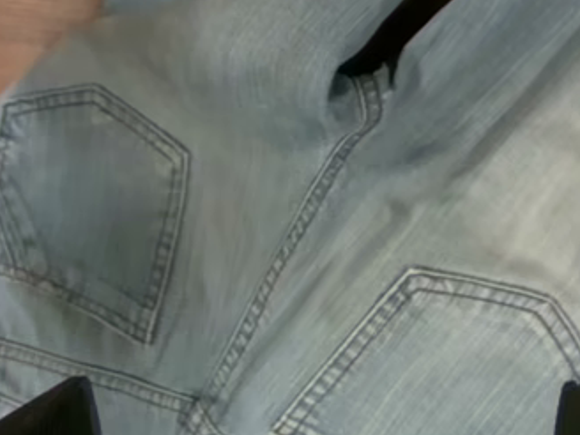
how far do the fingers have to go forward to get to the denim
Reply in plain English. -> Around 18.8 cm forward.
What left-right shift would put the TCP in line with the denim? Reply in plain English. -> For the denim: 0.7 cm left.
